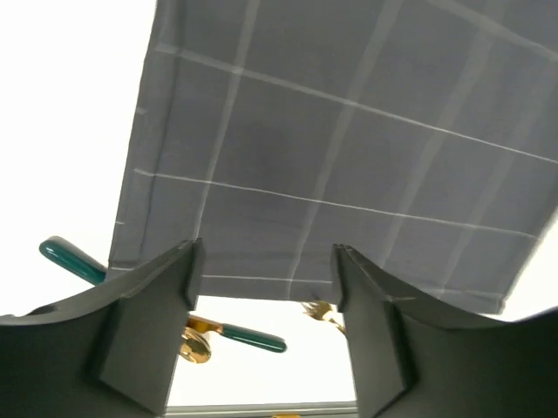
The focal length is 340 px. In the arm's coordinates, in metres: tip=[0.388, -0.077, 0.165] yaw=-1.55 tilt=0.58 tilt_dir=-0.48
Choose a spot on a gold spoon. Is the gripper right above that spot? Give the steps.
Gold spoon: pixel (197, 344)
Going straight down, the gripper lands at: (220, 169)
Offset right in the picture ≈ -0.032 m
Offset up in the picture ≈ -0.166 m
Picture right, in the arm's axes = (cos(yaw), sin(yaw)) = (cos(-1.55), sin(-1.55)) = (0.021, -1.000)
Picture up, in the arm's axes = (-sin(yaw), cos(yaw)) = (1.000, 0.021)
Move = offset right × picture right + offset up × picture up = -0.032 × (0.021, -1.000) + (-0.166) × (1.000, 0.021) = (-0.167, 0.029) m
New position = tip + move = (0.388, -0.077) + (-0.167, 0.029) = (0.221, -0.048) m
Length of the move = √((-0.167)² + 0.029²) = 0.169 m
Lined up (within 0.02 m)? 0.169 ≥ 0.02, so no
